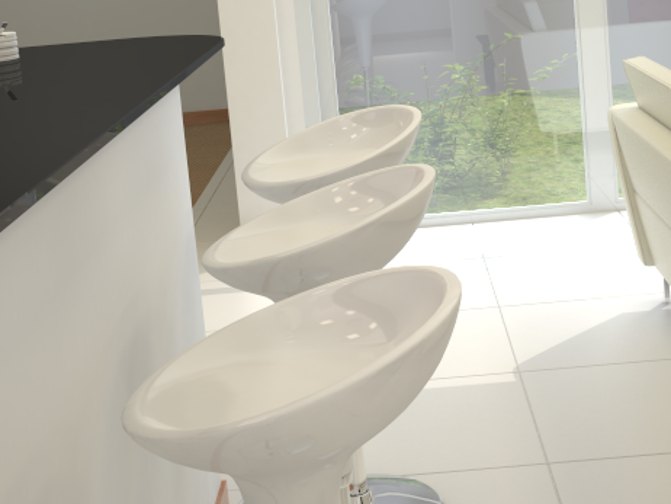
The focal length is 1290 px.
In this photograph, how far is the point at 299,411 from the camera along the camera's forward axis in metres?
1.45

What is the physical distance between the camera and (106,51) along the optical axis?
3151mm

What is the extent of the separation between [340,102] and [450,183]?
0.66m

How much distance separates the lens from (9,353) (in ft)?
5.57

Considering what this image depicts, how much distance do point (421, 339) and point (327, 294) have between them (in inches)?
14.7

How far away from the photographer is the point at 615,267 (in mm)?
5214

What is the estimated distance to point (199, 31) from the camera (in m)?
10.00

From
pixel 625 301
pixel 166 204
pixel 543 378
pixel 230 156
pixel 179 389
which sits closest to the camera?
pixel 179 389

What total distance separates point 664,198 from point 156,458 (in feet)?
6.43

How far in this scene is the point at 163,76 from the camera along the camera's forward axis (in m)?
2.48

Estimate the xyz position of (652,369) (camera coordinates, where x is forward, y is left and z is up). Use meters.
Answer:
(4.10, -1.00, -0.37)

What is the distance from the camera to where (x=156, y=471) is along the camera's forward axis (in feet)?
8.47

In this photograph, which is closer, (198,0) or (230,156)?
(230,156)

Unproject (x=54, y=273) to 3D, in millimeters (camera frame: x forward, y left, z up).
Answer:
(1930, 413, -30)

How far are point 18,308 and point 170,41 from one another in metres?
1.66

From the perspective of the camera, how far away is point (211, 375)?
5.79 ft

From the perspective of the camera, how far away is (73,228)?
6.73 ft

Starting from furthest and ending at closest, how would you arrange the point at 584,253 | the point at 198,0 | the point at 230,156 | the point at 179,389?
the point at 198,0 → the point at 230,156 → the point at 584,253 → the point at 179,389

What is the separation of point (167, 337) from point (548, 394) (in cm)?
159

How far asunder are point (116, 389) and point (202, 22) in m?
7.98

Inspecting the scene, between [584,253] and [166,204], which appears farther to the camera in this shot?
[584,253]

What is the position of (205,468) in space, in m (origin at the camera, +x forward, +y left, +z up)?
(1.55, 0.15, -0.25)

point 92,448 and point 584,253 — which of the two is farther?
point 584,253
